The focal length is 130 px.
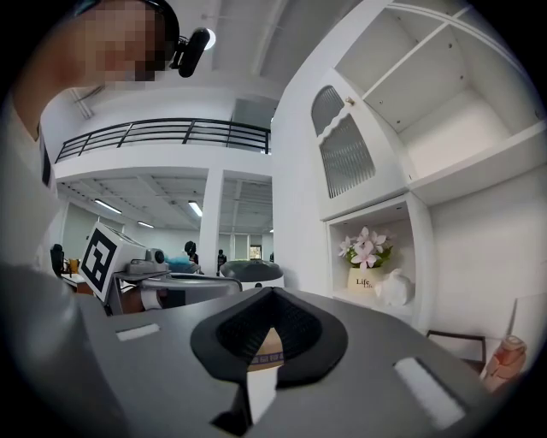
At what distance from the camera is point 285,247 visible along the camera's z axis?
138.8cm

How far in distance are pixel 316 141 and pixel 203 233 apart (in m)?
1.544

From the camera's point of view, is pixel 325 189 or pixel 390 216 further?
pixel 325 189

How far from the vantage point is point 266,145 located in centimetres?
232.3

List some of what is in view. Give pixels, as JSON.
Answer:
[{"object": "pack", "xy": [269, 349]}]

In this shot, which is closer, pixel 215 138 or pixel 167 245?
pixel 215 138

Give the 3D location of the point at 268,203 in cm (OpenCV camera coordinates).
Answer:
(-13.7, -43.7, 326.5)

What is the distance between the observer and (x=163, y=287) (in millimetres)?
93

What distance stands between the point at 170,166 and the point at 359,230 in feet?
7.795

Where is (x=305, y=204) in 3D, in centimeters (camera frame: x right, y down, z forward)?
(25.9, -13.5, 104.5)

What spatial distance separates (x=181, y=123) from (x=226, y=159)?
1.556 metres

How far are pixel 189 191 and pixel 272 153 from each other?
7.017 ft

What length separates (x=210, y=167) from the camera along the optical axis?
68.15 inches

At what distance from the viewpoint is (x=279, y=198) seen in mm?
1679

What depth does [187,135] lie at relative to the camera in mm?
1863

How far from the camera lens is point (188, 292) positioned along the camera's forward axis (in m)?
0.102

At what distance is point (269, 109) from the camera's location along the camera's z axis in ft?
8.989

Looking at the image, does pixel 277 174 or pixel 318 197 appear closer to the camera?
pixel 318 197
